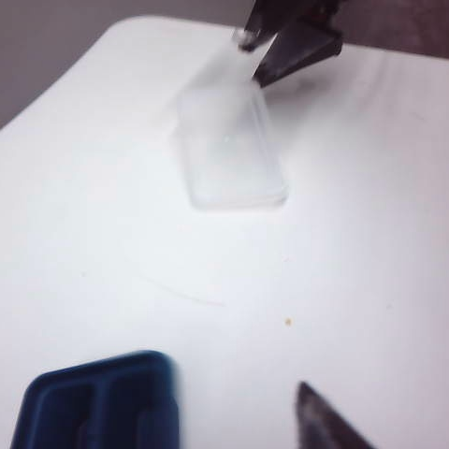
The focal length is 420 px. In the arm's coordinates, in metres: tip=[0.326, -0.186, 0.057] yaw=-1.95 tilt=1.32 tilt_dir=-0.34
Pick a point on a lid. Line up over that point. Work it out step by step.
Lid: at (232, 151)
Going straight down, the gripper lands: below the image
Gap right in the image: about 0.044 m
Gap up in the image: about 0.249 m
Image right, in the arm's axes = (cos(yaw), sin(yaw)) = (cos(-1.95), sin(-1.95)) = (-0.370, -0.929)
Image up, in the arm's axes = (-sin(yaw), cos(yaw)) = (0.929, -0.370)
Move = gap right * image right + gap up * image up = 0.044 * (-0.370, -0.929) + 0.249 * (0.929, -0.370) = (0.215, -0.133) m
Target = tip + move = (0.326, -0.186) + (0.215, -0.133) = (0.541, -0.319) m
Length of the move = sqrt(0.215^2 + (-0.133)^2) = 0.253 m
Already lined up (within 0.02 m)? 0.253 >= 0.02, so no
